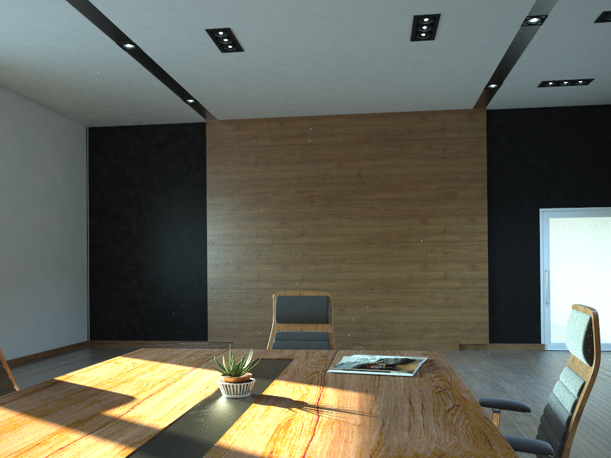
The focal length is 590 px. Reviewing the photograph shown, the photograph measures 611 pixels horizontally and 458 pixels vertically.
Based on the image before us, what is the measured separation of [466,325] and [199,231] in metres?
4.52

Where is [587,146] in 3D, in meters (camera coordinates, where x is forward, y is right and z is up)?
(9.07, 4.27, 1.25)

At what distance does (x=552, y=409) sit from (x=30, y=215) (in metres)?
7.81

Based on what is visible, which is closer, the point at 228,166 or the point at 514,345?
the point at 514,345

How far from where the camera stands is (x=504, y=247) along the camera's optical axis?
29.9ft

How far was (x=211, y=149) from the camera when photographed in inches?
382

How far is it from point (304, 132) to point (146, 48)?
3442mm

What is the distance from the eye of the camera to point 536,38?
6.48m

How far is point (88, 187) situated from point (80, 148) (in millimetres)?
662

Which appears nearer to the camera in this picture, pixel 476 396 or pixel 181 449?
pixel 181 449

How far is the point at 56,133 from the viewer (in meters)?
9.14

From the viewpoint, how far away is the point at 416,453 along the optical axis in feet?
4.88

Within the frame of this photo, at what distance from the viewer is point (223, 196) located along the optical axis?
9.61m

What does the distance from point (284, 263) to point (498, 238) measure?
132 inches

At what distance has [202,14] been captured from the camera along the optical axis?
5749 mm

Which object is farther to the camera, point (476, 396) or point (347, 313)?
point (347, 313)

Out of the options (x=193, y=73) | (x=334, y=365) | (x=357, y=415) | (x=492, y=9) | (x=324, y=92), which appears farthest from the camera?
(x=324, y=92)

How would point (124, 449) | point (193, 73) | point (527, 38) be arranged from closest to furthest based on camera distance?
point (124, 449) < point (527, 38) < point (193, 73)

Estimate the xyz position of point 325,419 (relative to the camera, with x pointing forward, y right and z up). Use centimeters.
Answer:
(183, 6, -60)

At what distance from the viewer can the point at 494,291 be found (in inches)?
358

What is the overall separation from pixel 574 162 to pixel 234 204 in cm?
529

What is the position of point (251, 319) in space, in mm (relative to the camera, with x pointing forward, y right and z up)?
(9427, -875, -1454)

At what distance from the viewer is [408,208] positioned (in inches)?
364
